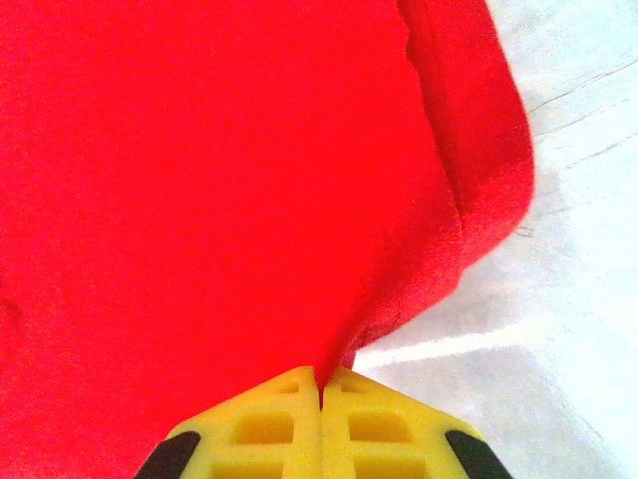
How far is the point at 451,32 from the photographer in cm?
16.4

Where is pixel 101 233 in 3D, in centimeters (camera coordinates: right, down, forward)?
(-12.5, -0.5, 22.8)

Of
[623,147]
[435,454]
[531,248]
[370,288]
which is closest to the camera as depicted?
[435,454]

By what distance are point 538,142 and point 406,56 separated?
67mm

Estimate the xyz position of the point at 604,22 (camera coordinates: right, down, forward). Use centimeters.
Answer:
(10.3, -7.7, 13.8)

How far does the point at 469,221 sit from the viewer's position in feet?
0.574

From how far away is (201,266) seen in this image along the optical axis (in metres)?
0.214

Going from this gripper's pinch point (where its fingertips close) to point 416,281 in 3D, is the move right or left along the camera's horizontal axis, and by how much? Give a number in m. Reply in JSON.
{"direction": "right", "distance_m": 0.046}

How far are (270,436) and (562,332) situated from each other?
0.153 m

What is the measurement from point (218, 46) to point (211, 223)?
0.088 meters

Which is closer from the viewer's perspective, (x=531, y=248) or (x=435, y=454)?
(x=435, y=454)

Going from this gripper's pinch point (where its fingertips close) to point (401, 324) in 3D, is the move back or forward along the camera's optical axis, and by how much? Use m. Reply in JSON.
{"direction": "forward", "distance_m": 0.099}

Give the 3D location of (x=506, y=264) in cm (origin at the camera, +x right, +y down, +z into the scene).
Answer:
(8.5, 1.1, 17.2)

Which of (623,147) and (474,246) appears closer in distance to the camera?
(623,147)

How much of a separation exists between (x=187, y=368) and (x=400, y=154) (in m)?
0.163

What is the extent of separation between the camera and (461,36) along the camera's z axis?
0.536ft

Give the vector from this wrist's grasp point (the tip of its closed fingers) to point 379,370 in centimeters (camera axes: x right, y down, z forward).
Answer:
(3.4, 3.6, 12.1)

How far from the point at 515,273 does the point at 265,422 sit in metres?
0.142

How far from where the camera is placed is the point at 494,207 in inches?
6.73

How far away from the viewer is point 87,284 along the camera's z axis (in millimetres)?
233

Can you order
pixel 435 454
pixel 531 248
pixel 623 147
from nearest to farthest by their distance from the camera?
pixel 435 454, pixel 623 147, pixel 531 248

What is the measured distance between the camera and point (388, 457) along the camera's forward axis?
2.24 inches

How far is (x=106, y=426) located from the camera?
237mm

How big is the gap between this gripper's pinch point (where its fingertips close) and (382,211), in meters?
0.110

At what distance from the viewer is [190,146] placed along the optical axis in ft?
0.677

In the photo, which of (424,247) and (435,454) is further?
(424,247)

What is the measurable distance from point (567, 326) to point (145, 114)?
231 millimetres
